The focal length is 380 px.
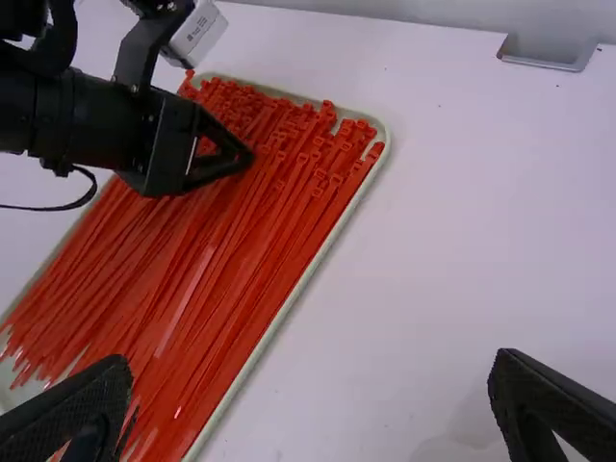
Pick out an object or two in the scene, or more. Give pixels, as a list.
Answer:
- cable ties [220,260]

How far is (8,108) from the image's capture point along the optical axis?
0.197m

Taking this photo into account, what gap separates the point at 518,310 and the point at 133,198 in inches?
13.66

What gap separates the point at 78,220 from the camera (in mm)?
393

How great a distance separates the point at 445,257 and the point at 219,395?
18.3 cm

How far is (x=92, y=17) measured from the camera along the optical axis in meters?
0.614

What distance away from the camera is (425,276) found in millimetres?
256

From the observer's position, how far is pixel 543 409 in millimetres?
74

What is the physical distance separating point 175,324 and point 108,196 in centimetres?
17.8

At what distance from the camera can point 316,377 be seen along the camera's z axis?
0.254 meters

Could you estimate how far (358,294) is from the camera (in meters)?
0.268

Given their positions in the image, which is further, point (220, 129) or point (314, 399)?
point (220, 129)

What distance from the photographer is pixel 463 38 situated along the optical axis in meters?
0.334

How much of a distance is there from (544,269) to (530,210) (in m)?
0.042

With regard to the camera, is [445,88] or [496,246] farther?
[445,88]

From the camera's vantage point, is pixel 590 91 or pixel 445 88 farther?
pixel 445 88

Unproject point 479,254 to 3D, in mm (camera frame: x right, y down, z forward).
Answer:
(113, 13, 250)

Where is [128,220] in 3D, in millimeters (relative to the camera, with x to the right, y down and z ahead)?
(-175, -14, 365)
